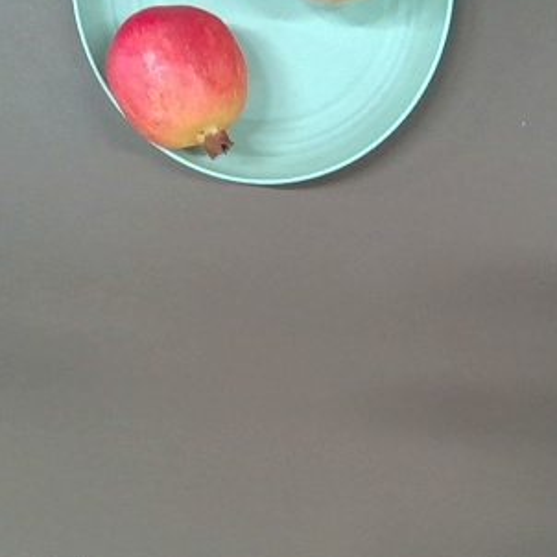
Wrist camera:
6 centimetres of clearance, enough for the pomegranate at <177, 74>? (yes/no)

No

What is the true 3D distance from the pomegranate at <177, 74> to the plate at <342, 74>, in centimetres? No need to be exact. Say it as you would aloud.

Eleven centimetres

